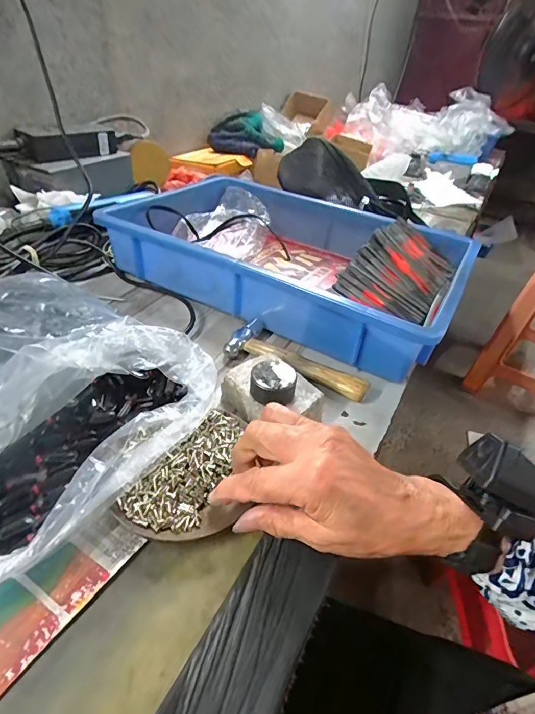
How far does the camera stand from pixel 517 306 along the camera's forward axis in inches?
50.70

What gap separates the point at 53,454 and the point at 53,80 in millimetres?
604

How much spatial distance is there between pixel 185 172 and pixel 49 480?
65.1 cm

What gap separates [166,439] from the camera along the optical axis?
0.302 m

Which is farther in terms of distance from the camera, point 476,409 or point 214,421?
point 476,409

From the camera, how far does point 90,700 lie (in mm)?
199

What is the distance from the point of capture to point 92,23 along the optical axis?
24.59 inches

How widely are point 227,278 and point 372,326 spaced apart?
168mm

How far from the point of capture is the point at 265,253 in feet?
2.108

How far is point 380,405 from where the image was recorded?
15.43 inches

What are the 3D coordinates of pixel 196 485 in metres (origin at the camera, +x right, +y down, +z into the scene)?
(-0.050, 0.090, 0.281)

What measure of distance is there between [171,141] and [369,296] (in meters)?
0.649

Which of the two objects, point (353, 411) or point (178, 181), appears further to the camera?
point (178, 181)

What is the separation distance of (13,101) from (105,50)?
0.190 m

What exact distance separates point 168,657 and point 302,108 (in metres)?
1.339

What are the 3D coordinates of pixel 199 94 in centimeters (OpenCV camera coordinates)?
(-14.9, -57.7, 89.0)

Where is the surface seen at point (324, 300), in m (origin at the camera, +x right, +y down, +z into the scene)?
(0.056, -0.055, 0.392)

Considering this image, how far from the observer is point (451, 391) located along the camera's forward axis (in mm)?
1468

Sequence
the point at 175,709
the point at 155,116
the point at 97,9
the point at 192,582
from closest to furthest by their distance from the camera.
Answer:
the point at 175,709 → the point at 192,582 → the point at 97,9 → the point at 155,116

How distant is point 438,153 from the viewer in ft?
4.346

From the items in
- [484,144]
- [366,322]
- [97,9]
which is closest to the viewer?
[366,322]

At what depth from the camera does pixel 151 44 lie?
0.735m

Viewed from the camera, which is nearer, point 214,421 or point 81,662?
point 81,662
